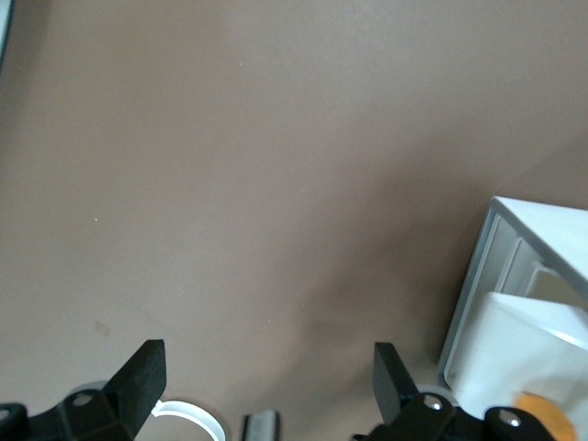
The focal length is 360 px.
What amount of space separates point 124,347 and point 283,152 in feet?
1.538

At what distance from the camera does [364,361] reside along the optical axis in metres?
0.543

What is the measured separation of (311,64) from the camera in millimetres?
400

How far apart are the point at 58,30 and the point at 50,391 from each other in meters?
0.689

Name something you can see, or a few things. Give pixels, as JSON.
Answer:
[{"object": "orange cap", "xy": [538, 410]}]

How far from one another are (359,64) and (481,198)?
0.694 ft

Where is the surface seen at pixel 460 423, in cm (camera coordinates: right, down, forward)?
(4.8, 5.8, 10.2)

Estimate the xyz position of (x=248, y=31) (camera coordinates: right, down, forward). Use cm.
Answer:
(-5.4, -21.5, 40.0)

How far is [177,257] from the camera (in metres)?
0.537

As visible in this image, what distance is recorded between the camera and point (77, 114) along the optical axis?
0.480 metres

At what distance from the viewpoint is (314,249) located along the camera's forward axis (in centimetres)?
48.7

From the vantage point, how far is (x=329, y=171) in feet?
1.452

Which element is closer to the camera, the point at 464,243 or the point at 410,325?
the point at 464,243

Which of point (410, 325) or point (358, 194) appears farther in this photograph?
point (410, 325)

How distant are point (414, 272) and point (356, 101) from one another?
0.232 metres

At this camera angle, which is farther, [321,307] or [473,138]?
[321,307]

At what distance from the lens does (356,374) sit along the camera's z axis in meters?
0.555

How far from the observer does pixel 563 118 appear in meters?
0.372
